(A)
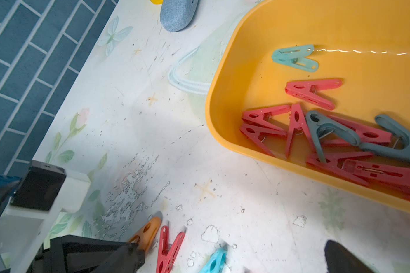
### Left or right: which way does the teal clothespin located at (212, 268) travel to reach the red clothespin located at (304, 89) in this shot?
Right.

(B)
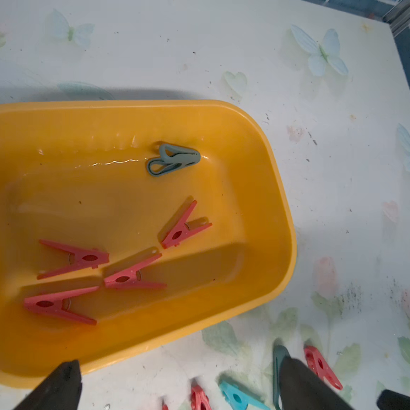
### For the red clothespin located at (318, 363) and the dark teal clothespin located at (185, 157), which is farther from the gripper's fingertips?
The red clothespin.

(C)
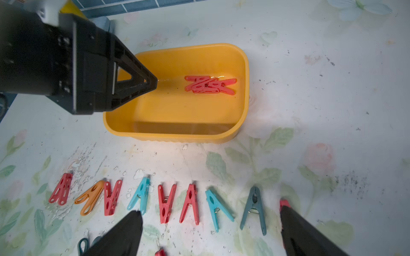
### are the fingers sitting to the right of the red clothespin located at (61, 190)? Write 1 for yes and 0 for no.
1

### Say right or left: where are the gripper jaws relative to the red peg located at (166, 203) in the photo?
Right.

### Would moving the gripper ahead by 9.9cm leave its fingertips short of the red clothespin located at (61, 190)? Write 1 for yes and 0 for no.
1

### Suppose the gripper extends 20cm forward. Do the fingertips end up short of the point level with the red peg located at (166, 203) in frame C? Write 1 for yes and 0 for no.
0

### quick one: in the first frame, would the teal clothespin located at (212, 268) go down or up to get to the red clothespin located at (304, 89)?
Up.

